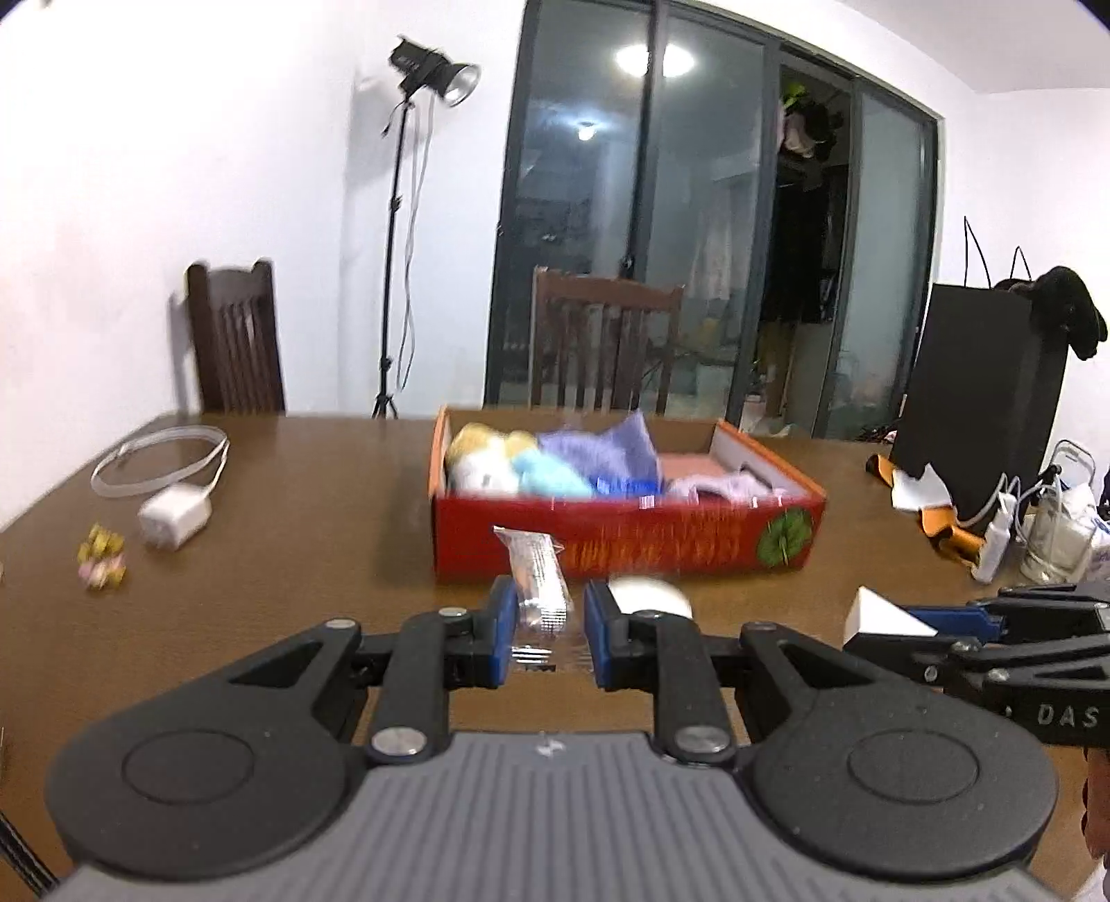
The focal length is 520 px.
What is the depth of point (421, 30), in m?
1.437
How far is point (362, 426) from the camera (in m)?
0.668
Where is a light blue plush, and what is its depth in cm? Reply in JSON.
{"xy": [545, 474], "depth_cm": 44.6}
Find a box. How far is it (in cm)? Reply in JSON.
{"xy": [607, 537], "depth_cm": 36.9}
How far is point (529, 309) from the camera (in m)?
2.086
